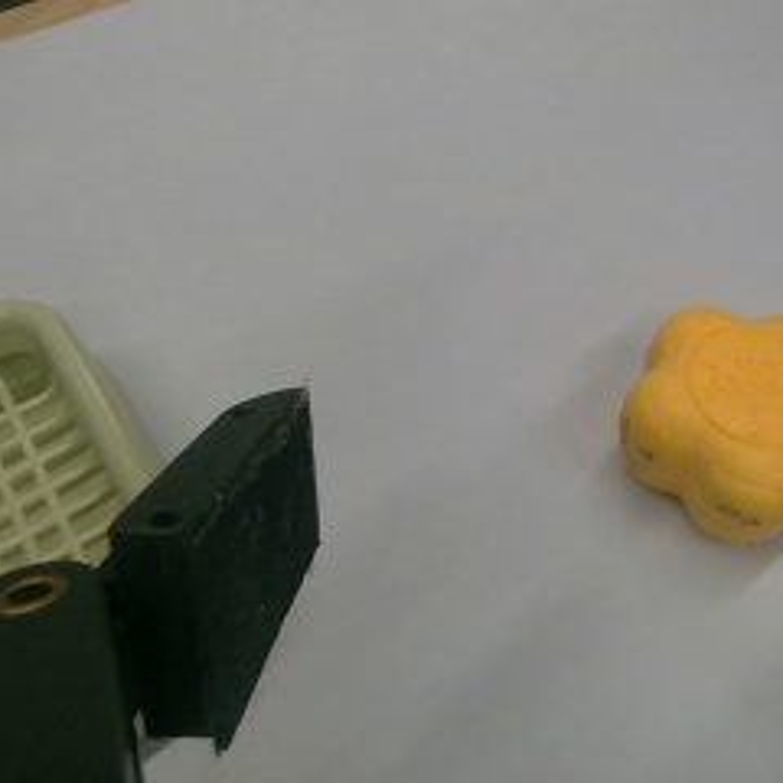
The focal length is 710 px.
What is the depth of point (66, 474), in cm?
18.6
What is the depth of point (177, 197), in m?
0.27
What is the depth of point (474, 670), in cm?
17.5
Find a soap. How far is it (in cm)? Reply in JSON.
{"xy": [729, 412], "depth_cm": 17.7}
